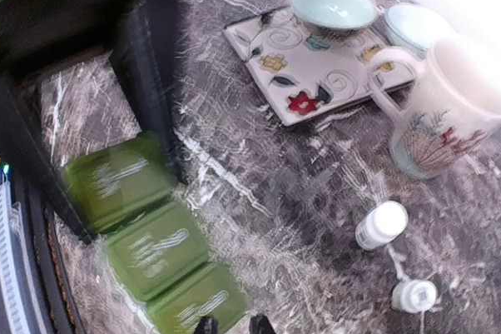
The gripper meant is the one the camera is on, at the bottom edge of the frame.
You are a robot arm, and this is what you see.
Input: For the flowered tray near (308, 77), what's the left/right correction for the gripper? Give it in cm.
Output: 9.4cm right
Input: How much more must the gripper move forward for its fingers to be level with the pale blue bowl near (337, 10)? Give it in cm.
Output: roughly 35.0cm
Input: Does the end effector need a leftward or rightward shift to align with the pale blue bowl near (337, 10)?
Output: right
